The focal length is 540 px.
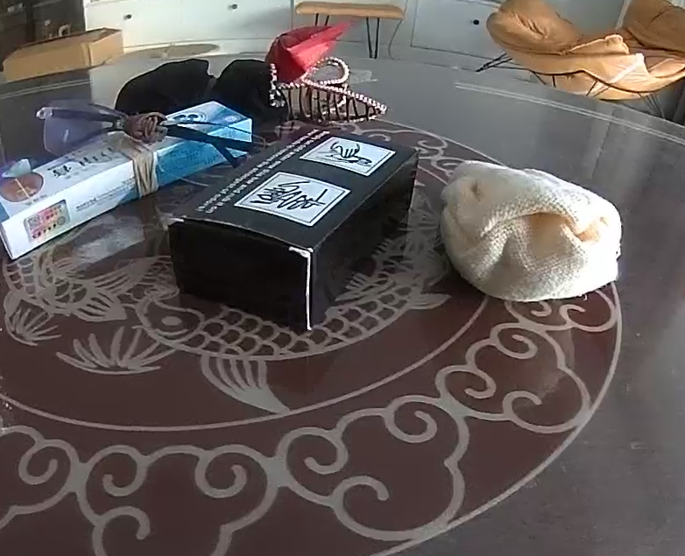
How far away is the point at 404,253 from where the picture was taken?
23.3cm

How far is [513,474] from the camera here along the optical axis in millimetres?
143

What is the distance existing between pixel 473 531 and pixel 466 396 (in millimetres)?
49

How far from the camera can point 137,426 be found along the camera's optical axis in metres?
0.153

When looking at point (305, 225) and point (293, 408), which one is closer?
point (293, 408)

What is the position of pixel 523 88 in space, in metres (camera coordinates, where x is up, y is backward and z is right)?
(0.205, -0.515, 0.177)

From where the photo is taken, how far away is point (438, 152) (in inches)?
13.14

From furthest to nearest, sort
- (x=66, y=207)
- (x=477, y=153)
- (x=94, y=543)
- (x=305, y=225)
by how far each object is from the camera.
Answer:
(x=477, y=153) → (x=66, y=207) → (x=305, y=225) → (x=94, y=543)

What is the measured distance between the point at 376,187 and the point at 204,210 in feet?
0.214

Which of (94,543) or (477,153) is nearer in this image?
(94,543)

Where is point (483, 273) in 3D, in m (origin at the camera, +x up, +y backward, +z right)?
(0.003, -0.194, 0.051)

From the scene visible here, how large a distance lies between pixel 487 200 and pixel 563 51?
188.1cm

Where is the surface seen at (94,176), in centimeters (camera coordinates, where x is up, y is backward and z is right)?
(5.6, -24.2, -12.0)

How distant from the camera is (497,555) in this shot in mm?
122

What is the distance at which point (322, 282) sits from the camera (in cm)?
18.7

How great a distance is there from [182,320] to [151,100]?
17.9 cm

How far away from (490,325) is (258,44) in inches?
114.21

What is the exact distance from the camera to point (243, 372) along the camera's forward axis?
0.173 m

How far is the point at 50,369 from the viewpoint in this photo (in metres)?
0.172

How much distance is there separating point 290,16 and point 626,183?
2.693 meters

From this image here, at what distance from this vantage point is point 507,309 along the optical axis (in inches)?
8.13

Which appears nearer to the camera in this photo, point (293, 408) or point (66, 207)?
point (293, 408)

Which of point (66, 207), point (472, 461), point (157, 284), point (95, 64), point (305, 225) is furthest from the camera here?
point (95, 64)
